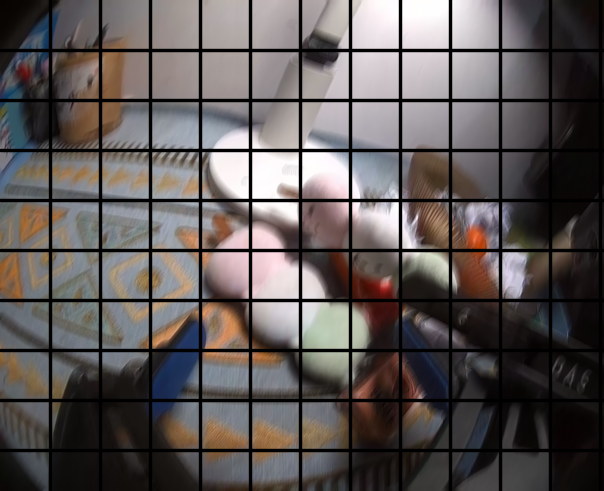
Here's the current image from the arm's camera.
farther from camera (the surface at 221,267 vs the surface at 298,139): surface at 298,139
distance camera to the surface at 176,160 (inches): 8
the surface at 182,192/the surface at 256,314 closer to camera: surface at 256,314
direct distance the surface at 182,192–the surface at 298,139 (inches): 5
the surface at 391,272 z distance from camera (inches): 5
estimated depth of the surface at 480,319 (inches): 3
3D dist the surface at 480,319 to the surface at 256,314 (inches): 4
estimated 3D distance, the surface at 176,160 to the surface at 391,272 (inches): 9
